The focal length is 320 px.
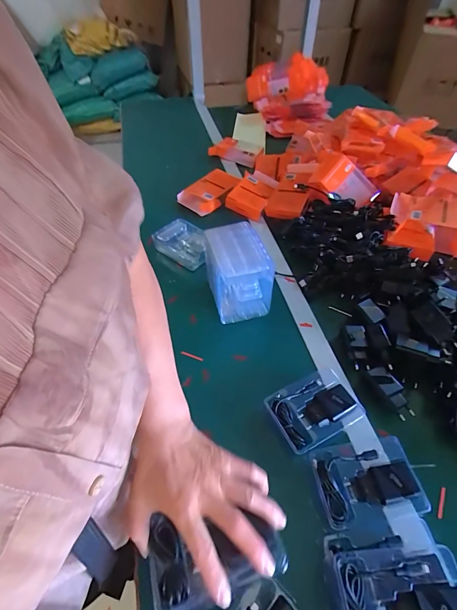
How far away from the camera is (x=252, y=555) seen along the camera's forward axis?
0.29 metres

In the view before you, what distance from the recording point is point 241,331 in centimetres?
57.8

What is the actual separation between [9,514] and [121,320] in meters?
0.11

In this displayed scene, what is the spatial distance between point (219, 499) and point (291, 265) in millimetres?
495

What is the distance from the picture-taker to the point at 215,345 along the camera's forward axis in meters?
0.56

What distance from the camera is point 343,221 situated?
2.450 feet

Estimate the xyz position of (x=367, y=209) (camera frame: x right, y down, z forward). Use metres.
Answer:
(0.307, -0.211, 0.717)

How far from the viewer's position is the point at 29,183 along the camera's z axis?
0.16m

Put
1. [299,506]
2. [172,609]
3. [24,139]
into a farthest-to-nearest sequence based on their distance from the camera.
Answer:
[299,506] > [172,609] > [24,139]

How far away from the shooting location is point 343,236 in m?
0.70

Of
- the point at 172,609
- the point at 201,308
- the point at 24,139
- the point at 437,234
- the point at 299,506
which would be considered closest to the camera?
the point at 24,139

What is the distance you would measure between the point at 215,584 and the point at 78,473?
190mm

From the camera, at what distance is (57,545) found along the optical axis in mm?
174

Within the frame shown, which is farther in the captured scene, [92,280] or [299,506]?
[299,506]

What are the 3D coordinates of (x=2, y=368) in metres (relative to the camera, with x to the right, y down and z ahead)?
(-0.099, 0.028, 0.142)

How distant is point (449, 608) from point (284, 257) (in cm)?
56.7

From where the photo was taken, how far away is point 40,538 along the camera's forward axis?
16.1cm

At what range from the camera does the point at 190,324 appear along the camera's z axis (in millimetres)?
595

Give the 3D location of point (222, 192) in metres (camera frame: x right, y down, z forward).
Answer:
(-0.015, -0.287, 0.824)

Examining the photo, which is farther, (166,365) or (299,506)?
(299,506)

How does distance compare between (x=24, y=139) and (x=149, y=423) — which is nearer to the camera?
(x=24, y=139)

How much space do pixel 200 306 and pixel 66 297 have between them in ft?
1.46

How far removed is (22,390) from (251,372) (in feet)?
1.32
